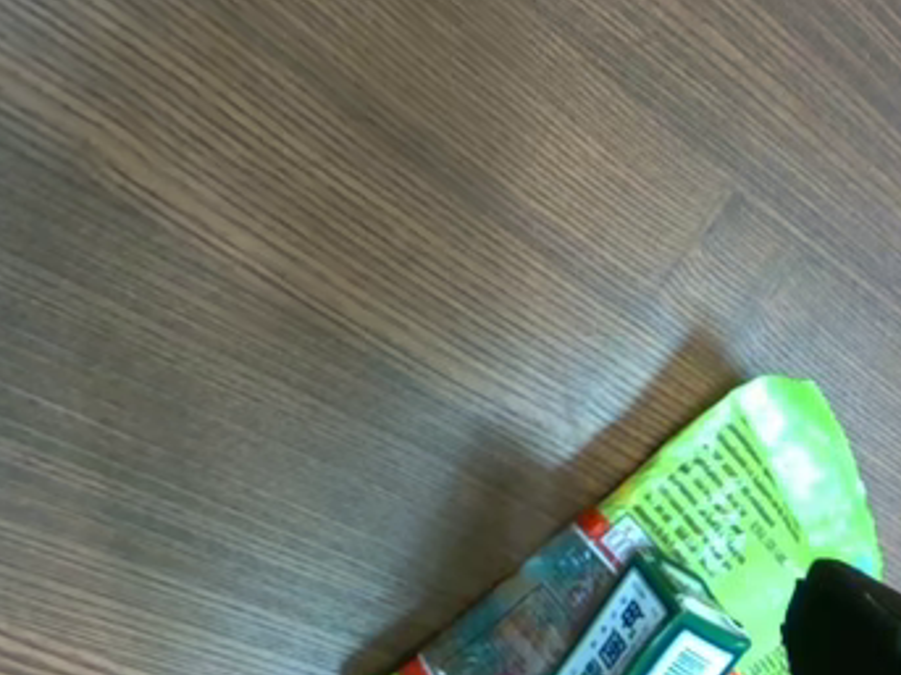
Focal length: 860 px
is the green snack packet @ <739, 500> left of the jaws no
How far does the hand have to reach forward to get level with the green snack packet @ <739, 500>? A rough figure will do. 15 cm
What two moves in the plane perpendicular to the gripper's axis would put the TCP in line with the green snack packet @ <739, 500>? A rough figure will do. 12 cm right / 11 cm down
